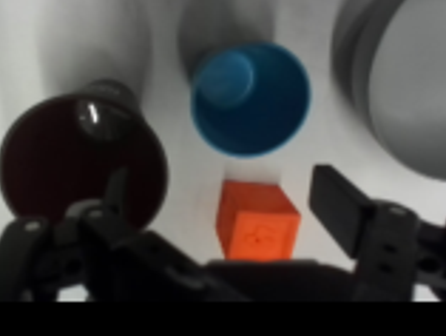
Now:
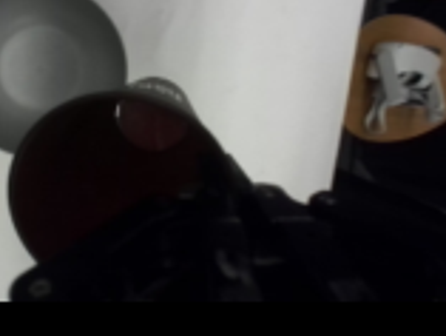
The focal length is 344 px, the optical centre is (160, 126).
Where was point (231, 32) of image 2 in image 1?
out of view
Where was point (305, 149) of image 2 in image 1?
out of view
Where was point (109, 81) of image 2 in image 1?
out of view
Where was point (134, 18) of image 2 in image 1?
out of view
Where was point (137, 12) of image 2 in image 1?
out of view
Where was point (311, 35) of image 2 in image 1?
out of view
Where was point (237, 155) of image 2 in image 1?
out of view
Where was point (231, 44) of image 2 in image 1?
out of view
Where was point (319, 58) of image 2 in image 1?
out of view
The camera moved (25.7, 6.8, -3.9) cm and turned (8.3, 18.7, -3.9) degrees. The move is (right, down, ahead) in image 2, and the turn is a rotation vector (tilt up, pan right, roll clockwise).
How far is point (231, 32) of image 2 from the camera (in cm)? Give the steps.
Match in image 1: out of view, so can't triangulate
Depth ≈ 46.1 cm
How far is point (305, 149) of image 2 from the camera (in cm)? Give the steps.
Match in image 1: out of view, so can't triangulate
Depth ≈ 53.7 cm
